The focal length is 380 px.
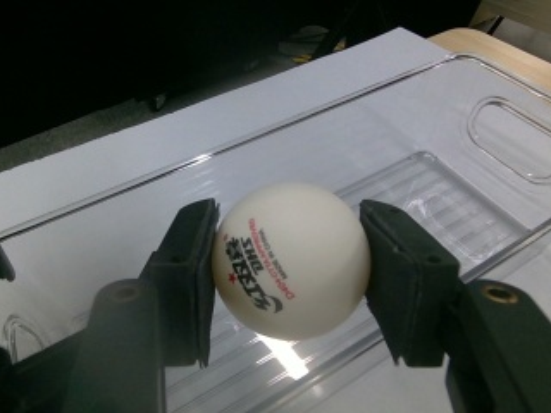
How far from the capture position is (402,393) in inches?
6.64

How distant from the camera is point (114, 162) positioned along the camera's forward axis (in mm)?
267

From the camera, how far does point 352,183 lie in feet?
0.812

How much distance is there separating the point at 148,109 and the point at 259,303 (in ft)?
4.770

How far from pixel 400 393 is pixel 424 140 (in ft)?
0.541

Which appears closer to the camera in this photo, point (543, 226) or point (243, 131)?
point (543, 226)

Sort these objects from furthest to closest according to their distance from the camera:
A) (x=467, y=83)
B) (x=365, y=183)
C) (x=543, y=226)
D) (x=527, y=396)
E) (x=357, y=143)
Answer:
(x=357, y=143) > (x=365, y=183) > (x=467, y=83) > (x=543, y=226) > (x=527, y=396)

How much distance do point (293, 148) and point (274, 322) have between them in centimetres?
20.0

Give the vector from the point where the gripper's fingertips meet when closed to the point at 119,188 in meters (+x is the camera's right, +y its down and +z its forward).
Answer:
(-0.065, -0.014, 0.033)

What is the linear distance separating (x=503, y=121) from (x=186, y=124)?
8.57 inches

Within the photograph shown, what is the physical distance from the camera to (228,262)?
0.085 metres

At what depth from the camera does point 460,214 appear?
0.754 feet

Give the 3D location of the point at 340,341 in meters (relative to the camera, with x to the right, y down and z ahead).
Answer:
(0.031, 0.065, 0.182)

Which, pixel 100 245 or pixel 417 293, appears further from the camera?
pixel 100 245

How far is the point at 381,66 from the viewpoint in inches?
13.53

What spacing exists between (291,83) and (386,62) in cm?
9.2

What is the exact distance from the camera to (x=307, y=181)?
9.97 inches

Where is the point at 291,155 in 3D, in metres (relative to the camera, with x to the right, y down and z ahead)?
(0.011, -0.036, 0.269)

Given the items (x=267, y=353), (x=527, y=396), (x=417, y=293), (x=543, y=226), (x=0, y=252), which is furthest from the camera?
(x=267, y=353)

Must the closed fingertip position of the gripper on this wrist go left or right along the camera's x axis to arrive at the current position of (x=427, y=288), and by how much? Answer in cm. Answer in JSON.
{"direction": "right", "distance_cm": 2.6}

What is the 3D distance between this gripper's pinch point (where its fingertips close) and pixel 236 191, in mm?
136

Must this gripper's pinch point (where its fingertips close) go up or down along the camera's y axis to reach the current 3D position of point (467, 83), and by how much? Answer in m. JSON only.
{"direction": "up", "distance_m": 0.076}

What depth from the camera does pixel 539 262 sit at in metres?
0.212

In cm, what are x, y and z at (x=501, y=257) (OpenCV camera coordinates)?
(7.5, 1.7, 12.7)

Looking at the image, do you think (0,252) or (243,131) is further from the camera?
(243,131)

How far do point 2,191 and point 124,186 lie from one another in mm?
163

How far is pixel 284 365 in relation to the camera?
6.87 inches
